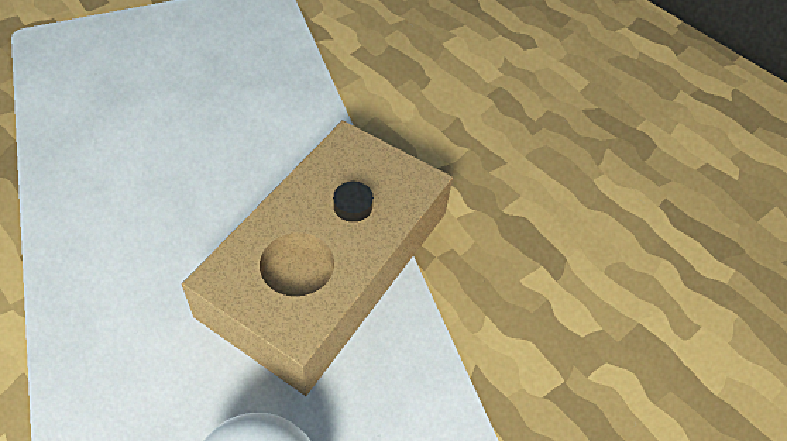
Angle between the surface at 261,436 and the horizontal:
26°
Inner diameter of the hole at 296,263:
38 millimeters
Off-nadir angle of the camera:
36°
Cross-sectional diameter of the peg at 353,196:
21 millimeters
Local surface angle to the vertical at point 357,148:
90°
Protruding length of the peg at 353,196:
8 millimeters
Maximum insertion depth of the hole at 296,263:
14 millimeters
